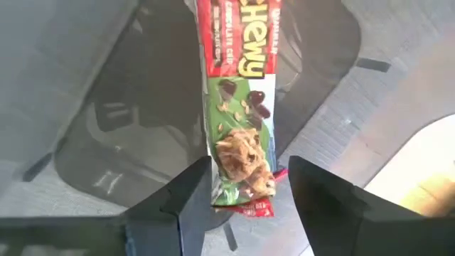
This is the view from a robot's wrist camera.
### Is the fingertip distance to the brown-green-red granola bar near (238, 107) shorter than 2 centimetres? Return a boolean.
False

